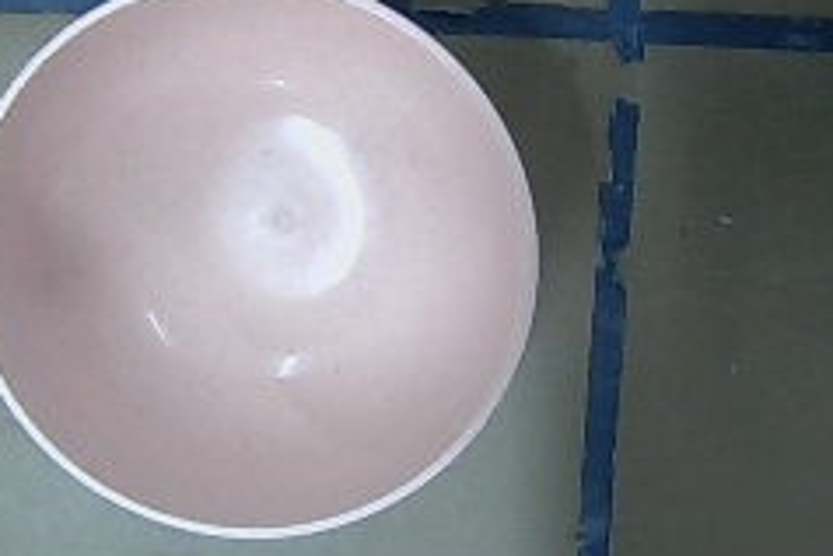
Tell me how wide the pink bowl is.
14.8 cm

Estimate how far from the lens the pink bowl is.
47.7 cm

